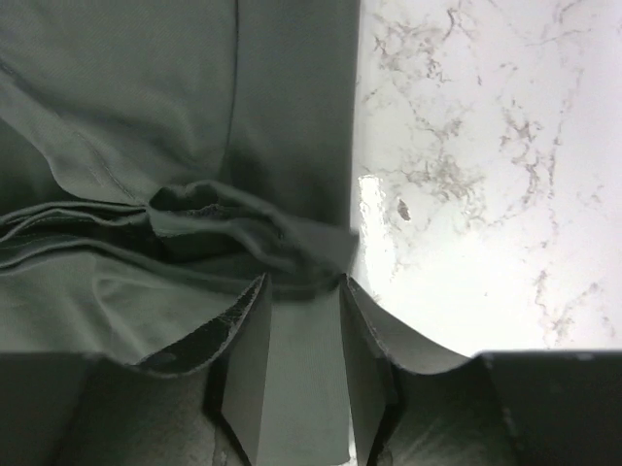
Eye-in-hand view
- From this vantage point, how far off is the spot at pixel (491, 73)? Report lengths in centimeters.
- 19 cm
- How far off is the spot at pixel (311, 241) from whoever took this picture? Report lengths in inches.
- 7 in
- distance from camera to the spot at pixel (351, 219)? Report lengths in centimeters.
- 21 cm
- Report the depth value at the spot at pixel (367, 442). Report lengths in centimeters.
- 9 cm
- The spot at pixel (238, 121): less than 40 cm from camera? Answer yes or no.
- Yes
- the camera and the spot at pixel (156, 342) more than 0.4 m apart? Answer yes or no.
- No
